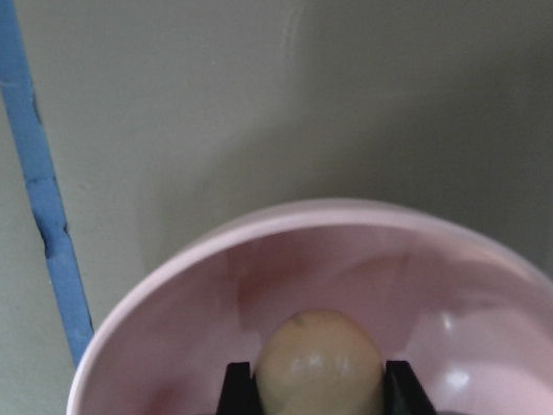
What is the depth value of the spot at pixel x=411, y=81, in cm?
Around 14.2 cm
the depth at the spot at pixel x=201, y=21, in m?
Around 0.137 m
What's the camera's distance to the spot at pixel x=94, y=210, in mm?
Around 154 mm
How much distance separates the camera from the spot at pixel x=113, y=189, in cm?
Around 15.2 cm
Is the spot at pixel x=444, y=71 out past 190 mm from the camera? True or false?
False
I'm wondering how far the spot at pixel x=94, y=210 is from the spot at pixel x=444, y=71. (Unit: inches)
Around 4.6 in
